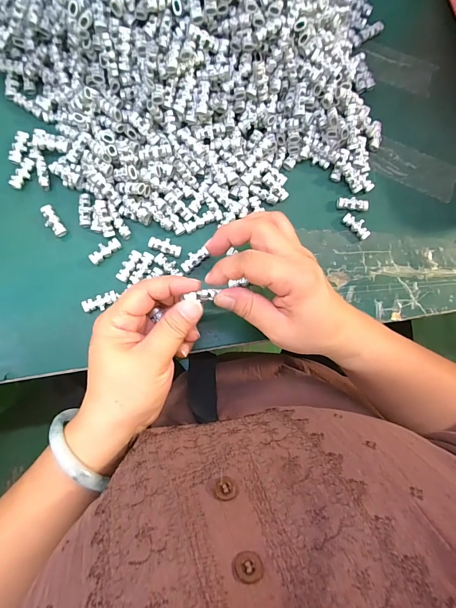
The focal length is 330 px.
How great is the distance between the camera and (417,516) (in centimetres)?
16.0

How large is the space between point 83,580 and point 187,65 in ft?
1.224

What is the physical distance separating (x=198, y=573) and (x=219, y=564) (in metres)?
0.011

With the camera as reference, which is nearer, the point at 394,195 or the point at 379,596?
the point at 379,596

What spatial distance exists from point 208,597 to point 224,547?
2.0 centimetres

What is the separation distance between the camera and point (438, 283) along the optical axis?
331 mm

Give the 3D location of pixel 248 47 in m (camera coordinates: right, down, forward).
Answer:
(0.018, -0.226, 0.290)

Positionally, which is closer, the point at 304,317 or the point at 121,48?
the point at 304,317

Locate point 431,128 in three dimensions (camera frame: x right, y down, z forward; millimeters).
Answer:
(219, -189, 354)

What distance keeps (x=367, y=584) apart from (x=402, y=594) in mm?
14

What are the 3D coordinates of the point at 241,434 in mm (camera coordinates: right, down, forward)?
(9, 86, 217)

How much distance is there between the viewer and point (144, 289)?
22.7 centimetres

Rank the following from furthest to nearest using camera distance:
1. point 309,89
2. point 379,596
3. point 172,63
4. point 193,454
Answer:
point 309,89, point 172,63, point 193,454, point 379,596

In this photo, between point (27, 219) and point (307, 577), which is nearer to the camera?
point (307, 577)

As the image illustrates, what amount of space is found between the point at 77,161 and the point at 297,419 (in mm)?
294

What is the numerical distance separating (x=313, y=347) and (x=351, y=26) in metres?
0.361

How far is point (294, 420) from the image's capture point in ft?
0.761

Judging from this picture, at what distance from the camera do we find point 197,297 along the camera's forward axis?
0.238 meters

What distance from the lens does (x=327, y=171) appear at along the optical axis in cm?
33.7

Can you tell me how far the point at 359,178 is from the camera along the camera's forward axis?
0.331 m

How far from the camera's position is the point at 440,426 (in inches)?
10.38

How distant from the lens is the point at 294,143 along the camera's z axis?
0.322 meters

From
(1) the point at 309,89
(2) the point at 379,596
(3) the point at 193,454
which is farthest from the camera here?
(1) the point at 309,89
